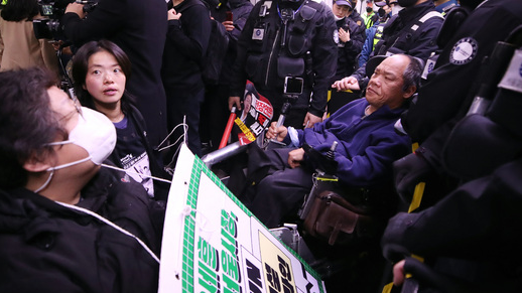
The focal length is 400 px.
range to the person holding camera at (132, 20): 5.7 feet
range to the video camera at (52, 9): 7.3 feet
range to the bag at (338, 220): 4.7 feet
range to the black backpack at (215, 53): 7.9 feet
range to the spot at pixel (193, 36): 7.2 feet
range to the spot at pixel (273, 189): 5.6 feet
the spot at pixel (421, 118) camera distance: 4.0 feet
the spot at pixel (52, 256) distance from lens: 2.8 feet
